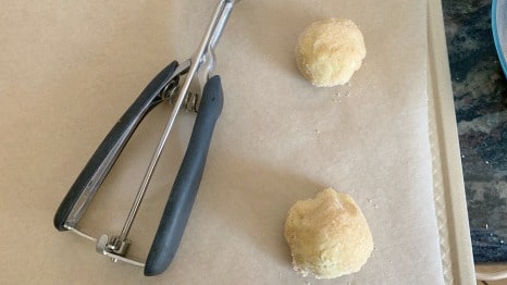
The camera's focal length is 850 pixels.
How far away from the viewer does the scoop handle grip at [185, 181] sit, in millimetres?
Answer:
454
Jaw opening for the cookie dough ball at [328, 235], in millimetres?
Answer:
47
How long is the scoop handle grip at [185, 181], measured along its longest visible side, in millimetres?
Answer:
111
